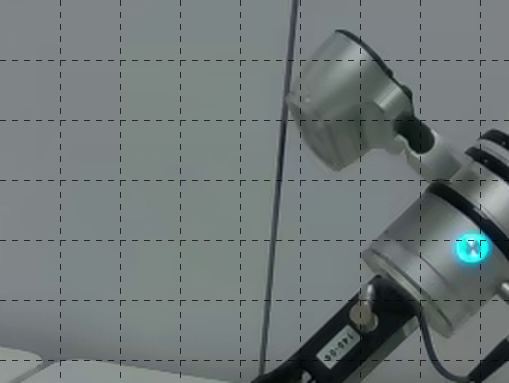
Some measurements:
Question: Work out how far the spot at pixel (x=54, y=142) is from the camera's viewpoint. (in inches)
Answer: Close to 34.3 in.

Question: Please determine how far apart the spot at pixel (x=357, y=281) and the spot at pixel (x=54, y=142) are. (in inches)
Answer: Best guess: 10.0 in.

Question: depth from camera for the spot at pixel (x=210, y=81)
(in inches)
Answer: 33.2 in.

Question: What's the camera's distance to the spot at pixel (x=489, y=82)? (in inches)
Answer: 31.7 in from the camera.

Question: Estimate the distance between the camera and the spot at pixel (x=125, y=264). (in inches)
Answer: Depth: 34.4 in.

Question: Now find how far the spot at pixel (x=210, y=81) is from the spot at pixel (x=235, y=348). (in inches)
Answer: Somewhere around 8.0 in.

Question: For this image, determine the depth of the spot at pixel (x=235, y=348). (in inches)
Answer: 34.1 in, roughly.

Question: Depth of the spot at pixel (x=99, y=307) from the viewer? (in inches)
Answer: The spot at pixel (x=99, y=307) sits about 34.8 in away.

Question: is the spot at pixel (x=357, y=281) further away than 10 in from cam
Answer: Yes.

